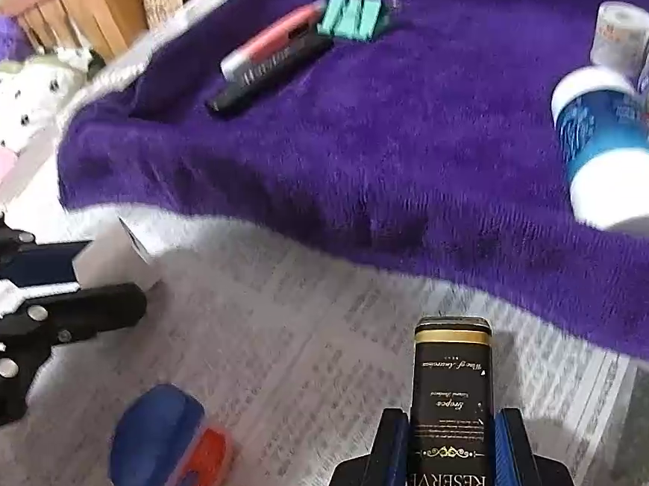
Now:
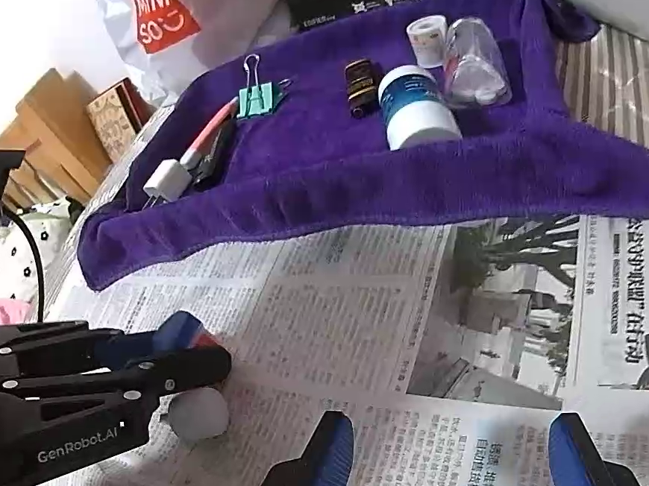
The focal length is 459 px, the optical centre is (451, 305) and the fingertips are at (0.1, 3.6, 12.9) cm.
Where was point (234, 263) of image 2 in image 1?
[267, 267]
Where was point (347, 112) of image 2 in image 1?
[486, 90]
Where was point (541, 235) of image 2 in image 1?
out of view
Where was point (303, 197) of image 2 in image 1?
[419, 226]
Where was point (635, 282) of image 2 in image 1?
out of view
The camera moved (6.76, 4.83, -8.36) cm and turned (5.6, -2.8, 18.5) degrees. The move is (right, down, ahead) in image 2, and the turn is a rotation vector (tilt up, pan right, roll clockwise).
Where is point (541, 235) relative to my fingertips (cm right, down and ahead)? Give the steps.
Same point in image 1: out of view, so can't triangulate
Estimated depth ≈ 19.8 cm
Right of the camera = (x - centre x) × depth / focal length = (541 - 451) × 19.8 / 459 = 3.9 cm
Down from the camera = (y - centre y) × depth / focal length = (235 - 305) × 19.8 / 459 = -3.0 cm
From the fingertips = (right, down, depth) - fingertips = (3.9, -3.0, 19.8) - (0.1, 3.6, 12.9) = (3.8, -6.6, 6.9) cm
If I closed now, would that point be between the fingertips? no
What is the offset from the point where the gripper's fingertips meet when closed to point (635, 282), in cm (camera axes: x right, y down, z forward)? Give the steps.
Same point in image 1: out of view, so can't triangulate
Estimated depth ≈ 17.3 cm
Right of the camera ≈ 7.3 cm
Down from the camera ≈ -0.9 cm
From the fingertips = (right, down, depth) - fingertips = (7.3, -0.9, 17.3) - (0.1, 3.6, 12.9) = (7.2, -4.5, 4.4) cm
If I closed now, would that point be between the fingertips? no
